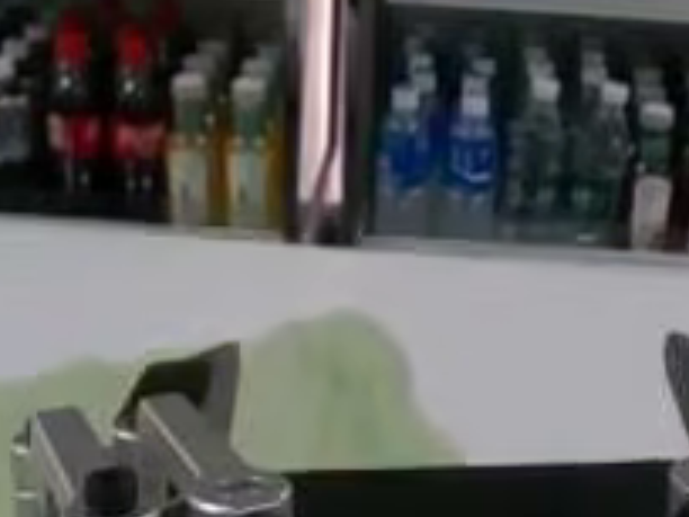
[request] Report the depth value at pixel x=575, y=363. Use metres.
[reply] 0.406 m
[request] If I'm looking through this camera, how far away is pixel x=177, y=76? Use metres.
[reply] 1.356 m
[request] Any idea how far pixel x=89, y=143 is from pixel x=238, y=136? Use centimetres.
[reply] 17.6 cm
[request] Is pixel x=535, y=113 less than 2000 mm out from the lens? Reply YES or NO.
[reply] YES
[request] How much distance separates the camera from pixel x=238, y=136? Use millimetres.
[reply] 1328 mm
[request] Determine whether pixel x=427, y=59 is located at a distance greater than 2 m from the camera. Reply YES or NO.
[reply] NO
